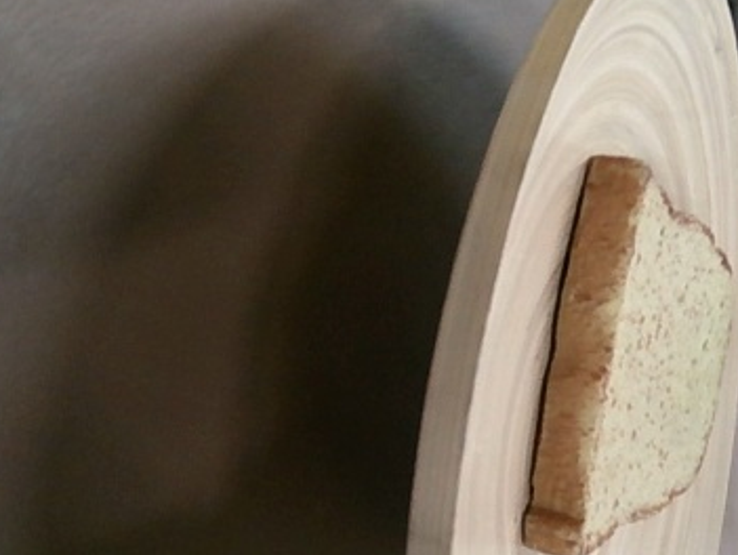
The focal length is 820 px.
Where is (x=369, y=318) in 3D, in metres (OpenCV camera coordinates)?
(0.000, 0.012, 0.228)

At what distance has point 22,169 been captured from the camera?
0.479 feet

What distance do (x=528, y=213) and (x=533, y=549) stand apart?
0.091 meters

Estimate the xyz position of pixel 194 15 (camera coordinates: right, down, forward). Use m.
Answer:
(-0.034, -0.052, 0.175)

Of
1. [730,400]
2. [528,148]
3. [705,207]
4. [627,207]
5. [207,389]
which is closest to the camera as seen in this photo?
[528,148]

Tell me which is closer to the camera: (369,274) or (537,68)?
(537,68)

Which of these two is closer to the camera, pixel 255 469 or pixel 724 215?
pixel 255 469

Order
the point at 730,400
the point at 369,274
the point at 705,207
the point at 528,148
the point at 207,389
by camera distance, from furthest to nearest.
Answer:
the point at 730,400 → the point at 705,207 → the point at 369,274 → the point at 207,389 → the point at 528,148

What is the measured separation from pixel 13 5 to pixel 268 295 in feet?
0.253

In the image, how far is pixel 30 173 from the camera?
147mm

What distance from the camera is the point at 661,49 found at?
0.238 meters

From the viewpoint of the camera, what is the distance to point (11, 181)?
0.475ft

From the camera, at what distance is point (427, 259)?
0.253m

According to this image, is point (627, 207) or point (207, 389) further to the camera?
point (627, 207)

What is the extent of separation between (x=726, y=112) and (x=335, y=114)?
0.156 metres

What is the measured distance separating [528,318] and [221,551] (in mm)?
89

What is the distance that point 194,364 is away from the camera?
178 mm

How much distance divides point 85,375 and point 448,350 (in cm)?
6.9

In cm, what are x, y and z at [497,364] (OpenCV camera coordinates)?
(2.8, 1.9, 17.3)

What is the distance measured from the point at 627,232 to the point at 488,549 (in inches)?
3.42

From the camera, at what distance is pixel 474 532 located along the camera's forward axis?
0.167 meters

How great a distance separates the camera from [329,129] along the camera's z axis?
0.212m

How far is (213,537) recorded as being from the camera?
18.2 cm
